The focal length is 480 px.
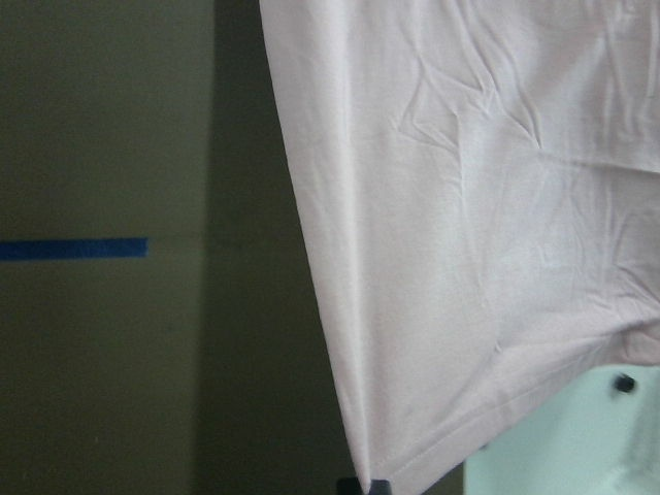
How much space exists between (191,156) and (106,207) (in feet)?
0.163

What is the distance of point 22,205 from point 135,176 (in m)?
0.056

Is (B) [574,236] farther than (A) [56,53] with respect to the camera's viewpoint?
Yes

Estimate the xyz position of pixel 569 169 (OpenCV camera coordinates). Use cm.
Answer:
(13.9, -4.7, 27.9)

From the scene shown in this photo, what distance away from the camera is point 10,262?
236 mm

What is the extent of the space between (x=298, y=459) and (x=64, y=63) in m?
0.241

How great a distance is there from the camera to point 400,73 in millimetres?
252

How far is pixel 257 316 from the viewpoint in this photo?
26.0 cm

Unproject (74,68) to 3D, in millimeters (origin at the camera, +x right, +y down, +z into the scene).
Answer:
(-126, -90, 236)

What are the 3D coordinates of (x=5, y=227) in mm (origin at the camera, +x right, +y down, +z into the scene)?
(-160, -11, 235)

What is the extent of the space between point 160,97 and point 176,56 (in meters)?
0.023

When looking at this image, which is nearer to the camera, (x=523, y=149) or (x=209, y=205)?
(x=209, y=205)

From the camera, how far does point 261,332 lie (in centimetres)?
26.1

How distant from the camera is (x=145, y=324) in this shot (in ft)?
0.819

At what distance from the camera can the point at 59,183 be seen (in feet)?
0.781

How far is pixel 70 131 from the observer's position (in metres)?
0.238

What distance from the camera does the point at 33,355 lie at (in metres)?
0.241

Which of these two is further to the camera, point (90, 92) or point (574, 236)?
point (574, 236)

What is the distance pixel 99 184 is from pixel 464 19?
21.0 centimetres

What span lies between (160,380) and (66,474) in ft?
0.222

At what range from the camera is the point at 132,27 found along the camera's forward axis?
0.239 m
